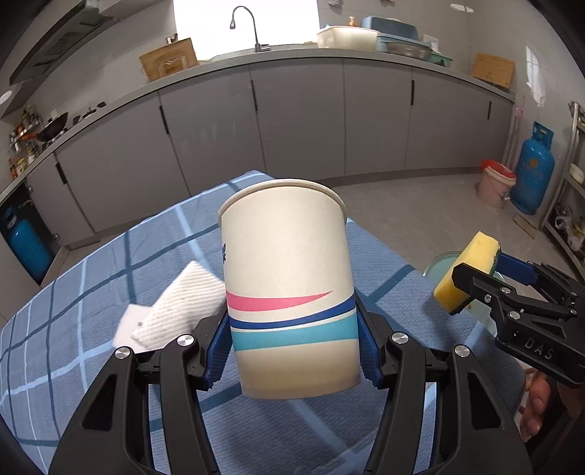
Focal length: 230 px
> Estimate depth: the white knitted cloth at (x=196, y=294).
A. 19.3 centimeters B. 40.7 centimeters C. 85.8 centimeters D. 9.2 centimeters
A.
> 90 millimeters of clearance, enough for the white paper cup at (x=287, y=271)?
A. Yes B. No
A.
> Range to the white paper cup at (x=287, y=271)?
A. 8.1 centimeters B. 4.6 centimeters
A.
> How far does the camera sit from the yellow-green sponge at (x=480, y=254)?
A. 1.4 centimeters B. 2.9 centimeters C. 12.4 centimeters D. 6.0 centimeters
C.
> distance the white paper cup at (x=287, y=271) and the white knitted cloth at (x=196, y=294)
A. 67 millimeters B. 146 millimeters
B.
